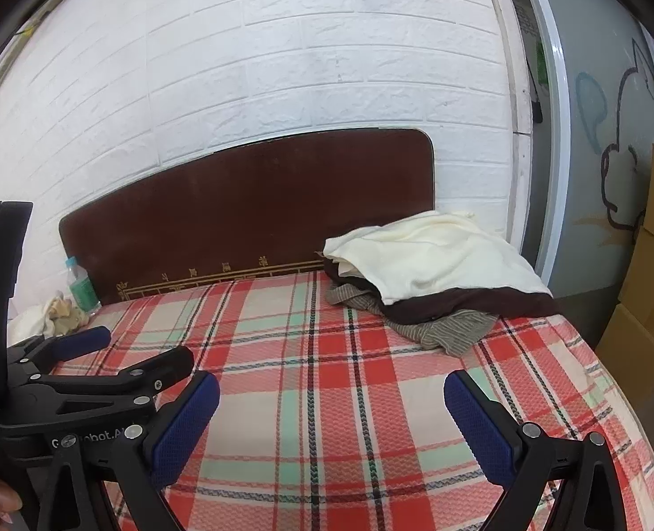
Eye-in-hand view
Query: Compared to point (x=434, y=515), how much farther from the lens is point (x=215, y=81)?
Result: 9.7 inches
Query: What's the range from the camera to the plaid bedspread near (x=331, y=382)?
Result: 10.6 inches
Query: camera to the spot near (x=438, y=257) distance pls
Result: 13.2 inches
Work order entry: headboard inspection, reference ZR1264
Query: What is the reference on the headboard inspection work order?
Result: ZR1264
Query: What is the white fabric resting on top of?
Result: It is resting on top of dark brown fabric on the bed.
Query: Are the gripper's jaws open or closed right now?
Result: Open
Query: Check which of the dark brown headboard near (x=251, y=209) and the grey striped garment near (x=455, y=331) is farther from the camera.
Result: The dark brown headboard
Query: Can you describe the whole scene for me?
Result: A gripper with dark blue pads reaches over a bed in a room with a white brick-patterned wall. Some clothes, a clear bottle with green in it and a few crumpled items are also in view. Cardboard boxes and a frosted panel with a drawing on it are at the right.
